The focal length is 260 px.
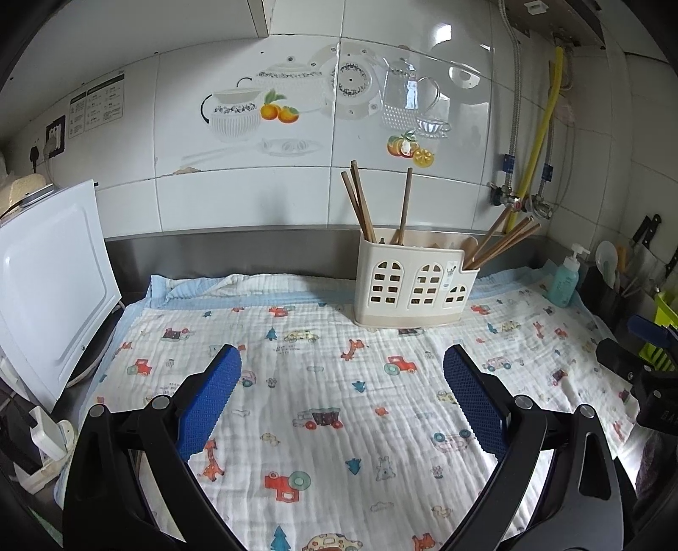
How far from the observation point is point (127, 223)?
1.276 feet

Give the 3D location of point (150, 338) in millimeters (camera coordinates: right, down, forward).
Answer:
(-301, 101, 321)

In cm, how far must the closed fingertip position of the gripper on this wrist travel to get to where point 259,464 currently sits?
18.7

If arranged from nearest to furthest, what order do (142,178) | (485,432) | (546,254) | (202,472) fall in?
(485,432) < (202,472) < (142,178) < (546,254)

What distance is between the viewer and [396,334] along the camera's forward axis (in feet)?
1.30

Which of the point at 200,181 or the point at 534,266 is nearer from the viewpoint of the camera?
the point at 200,181

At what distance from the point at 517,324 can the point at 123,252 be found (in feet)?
2.61

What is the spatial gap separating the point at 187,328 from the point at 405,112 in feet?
1.73

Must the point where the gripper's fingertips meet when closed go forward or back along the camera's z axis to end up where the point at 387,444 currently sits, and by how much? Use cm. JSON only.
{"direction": "forward", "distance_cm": 10.3}

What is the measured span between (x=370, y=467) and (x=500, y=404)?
0.691ft

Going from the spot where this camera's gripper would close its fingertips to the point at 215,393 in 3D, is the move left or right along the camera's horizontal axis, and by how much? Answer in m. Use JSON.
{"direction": "left", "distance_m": 0.048}

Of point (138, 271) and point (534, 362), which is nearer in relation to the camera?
point (534, 362)

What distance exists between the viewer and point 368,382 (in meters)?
0.31

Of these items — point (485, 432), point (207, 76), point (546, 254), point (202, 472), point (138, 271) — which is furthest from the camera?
point (546, 254)

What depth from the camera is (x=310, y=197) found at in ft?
1.48

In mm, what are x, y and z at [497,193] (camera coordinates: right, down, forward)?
(354, -185, 498)

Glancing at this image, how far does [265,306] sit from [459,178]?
458 mm

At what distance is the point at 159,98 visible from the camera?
29.5cm

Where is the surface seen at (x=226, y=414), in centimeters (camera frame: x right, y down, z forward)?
(-13.1, 15.9, 24.4)

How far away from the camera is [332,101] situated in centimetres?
37.3

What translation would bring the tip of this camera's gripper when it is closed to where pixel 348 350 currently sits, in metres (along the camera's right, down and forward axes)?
(0.010, 0.074, 0.229)

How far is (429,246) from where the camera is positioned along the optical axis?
0.41 metres

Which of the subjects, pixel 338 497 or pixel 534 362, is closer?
pixel 338 497

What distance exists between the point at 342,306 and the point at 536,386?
357 millimetres

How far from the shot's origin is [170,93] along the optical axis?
0.977 feet

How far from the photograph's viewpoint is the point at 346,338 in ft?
1.25

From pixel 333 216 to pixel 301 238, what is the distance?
73 millimetres
